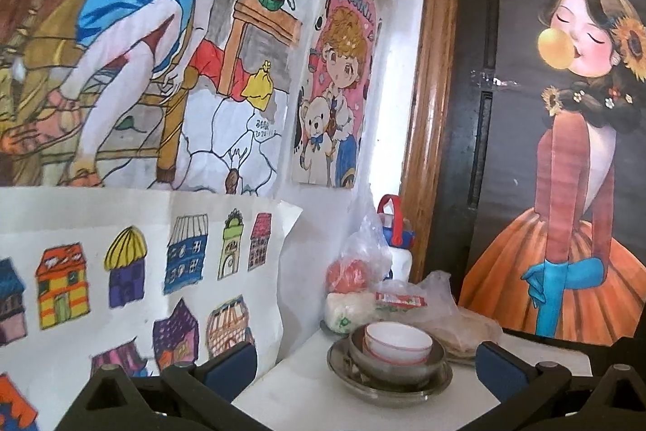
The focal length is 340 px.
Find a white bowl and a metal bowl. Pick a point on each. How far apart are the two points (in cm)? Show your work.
White bowl: at (398, 344), depth ≈ 41.6 cm
Metal bowl: at (376, 369), depth ≈ 39.0 cm
Difference across the image ≈ 3.8 cm
Depth difference = 41.6 - 39.0 = 2.6 cm
Straight-line distance = sqrt(difference across the image^2 + depth difference^2) = sqrt(3.8^2 + 2.6^2) = 4.6 cm
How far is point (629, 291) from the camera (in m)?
0.79
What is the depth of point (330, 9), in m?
0.37
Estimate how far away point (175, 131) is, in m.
0.21
